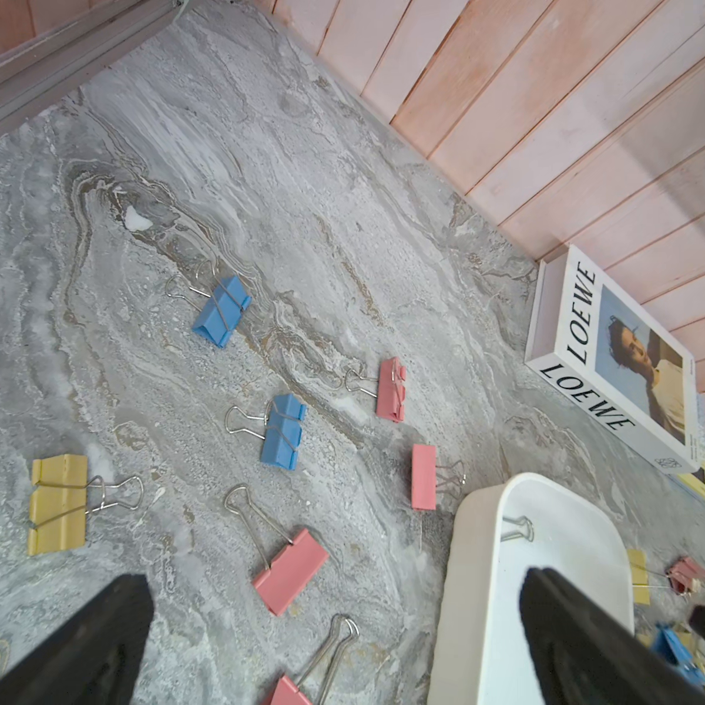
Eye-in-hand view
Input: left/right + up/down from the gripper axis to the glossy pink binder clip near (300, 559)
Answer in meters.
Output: 0.025 meters to the left / 0.154 meters down.
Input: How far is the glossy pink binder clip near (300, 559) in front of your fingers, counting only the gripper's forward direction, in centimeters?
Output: 12.6 centimeters.
